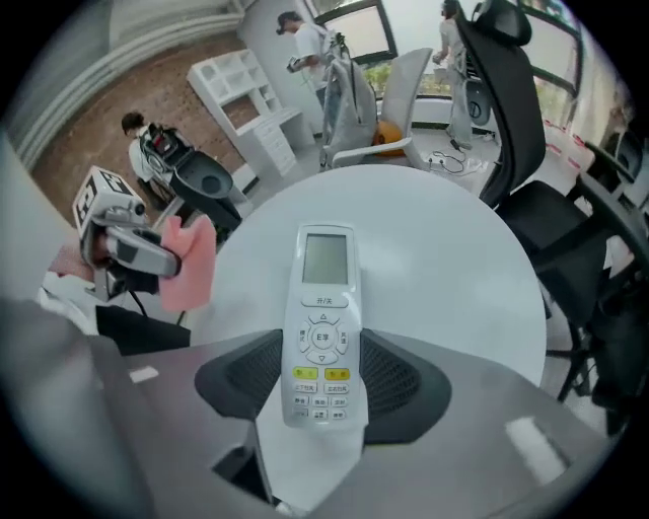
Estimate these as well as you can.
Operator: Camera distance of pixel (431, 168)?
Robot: Roughly 44.3 in.
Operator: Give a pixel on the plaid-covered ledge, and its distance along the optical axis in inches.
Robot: Not found.
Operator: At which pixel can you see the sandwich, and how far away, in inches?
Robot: Can't see any sandwich.
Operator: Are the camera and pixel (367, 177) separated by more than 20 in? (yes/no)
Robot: No.
